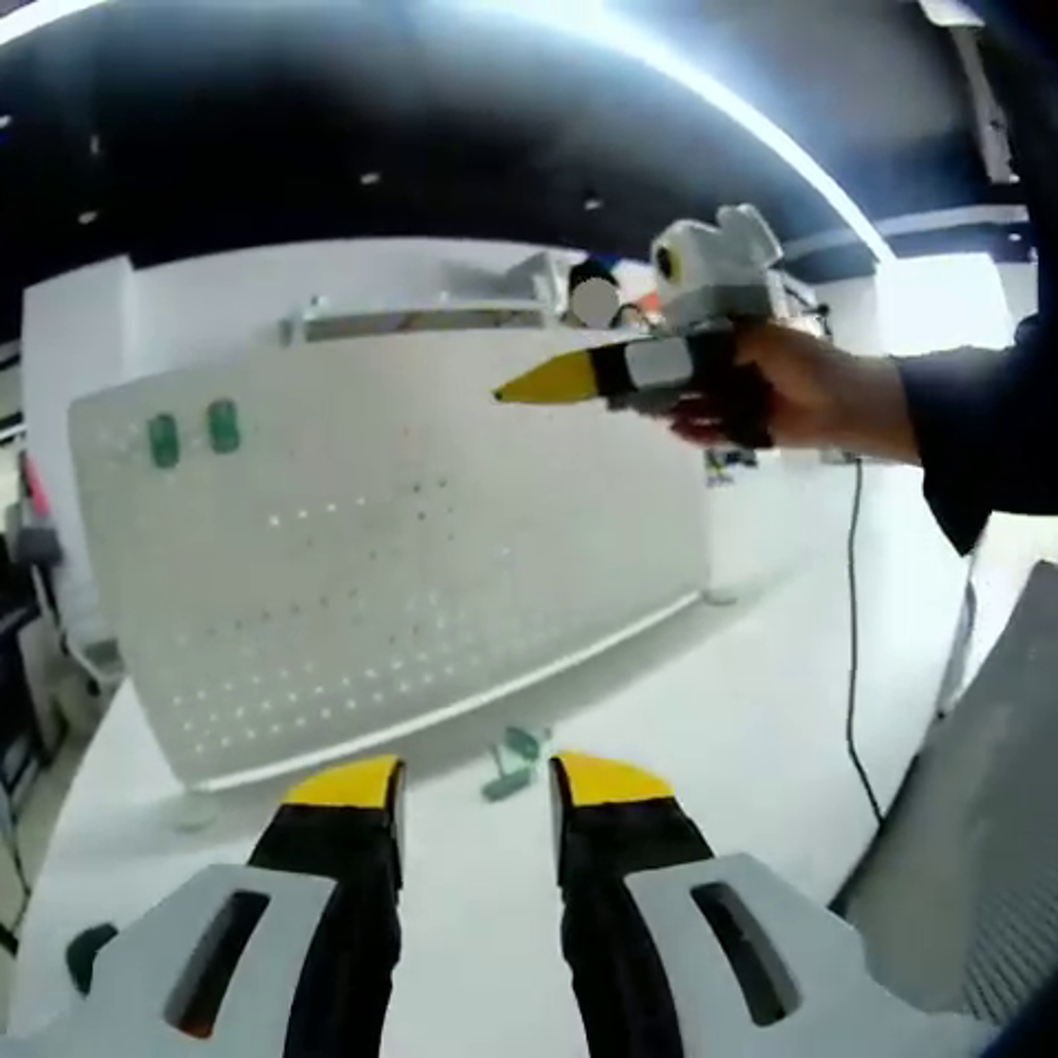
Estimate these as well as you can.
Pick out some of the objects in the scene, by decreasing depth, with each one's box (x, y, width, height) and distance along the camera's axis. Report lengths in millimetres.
- white pegboard: [71, 331, 637, 454], 376 mm
- green plastic part: [503, 727, 39, 36], 376 mm
- green plastic part: [483, 769, 53, 33], 337 mm
- green plastic part: [207, 399, 33, 55], 330 mm
- green plastic part: [148, 412, 33, 57], 310 mm

